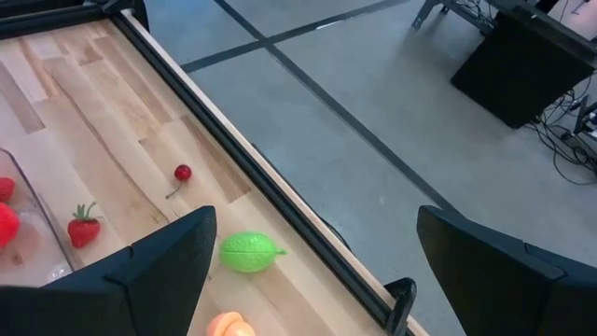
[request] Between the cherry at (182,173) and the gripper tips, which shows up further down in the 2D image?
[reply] The gripper tips are further down in the 2D image.
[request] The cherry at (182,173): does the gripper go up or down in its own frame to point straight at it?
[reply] For pointing at the cherry at (182,173), the required vertical shift in the tool frame is down.
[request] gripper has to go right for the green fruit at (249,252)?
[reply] no
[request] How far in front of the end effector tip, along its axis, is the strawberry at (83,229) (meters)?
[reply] Ignoring sideways offset, the strawberry at (83,229) is ahead of the fingertips along the gripper's pointing direction by 0.20 m.
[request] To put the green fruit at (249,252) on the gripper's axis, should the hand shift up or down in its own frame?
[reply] For pointing at the green fruit at (249,252), the required vertical shift in the tool frame is down.
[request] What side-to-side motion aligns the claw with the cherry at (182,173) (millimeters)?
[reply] Centering the tool tip on the cherry at (182,173) calls for a sideways translation of 171 mm left.
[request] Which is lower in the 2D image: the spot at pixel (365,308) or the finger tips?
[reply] The spot at pixel (365,308) is lower in the 2D image.
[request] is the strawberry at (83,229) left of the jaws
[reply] yes
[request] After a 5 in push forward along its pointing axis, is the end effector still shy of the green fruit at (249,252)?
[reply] yes
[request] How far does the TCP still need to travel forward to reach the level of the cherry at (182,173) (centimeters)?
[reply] The cherry at (182,173) lies ahead of the gripper tips, along the gripper axis, by 30 cm.
